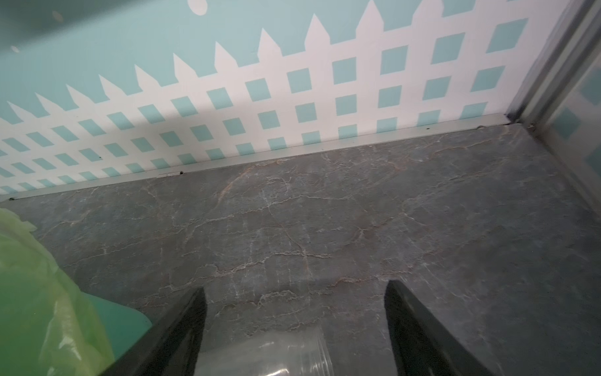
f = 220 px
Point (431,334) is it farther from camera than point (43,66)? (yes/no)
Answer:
No.
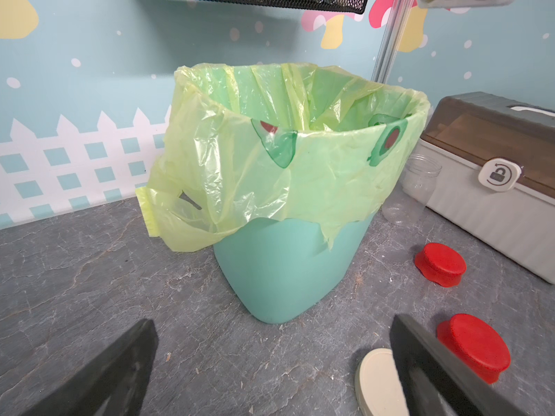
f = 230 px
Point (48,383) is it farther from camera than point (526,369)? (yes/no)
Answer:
No.
